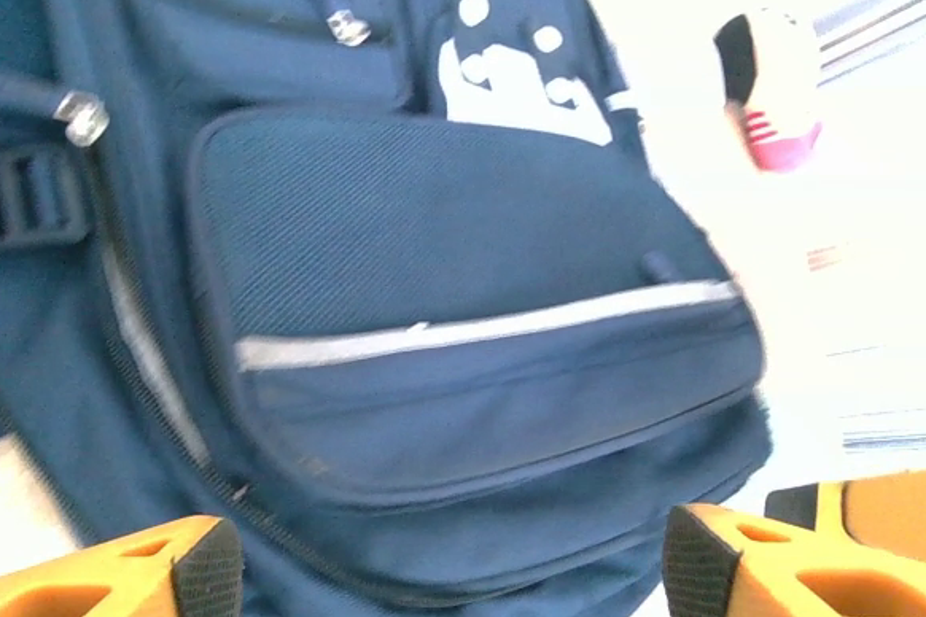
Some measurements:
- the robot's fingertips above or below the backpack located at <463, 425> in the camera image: below
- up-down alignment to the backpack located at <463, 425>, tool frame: 4.6 centimetres down
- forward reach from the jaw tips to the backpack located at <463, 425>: 9.3 centimetres
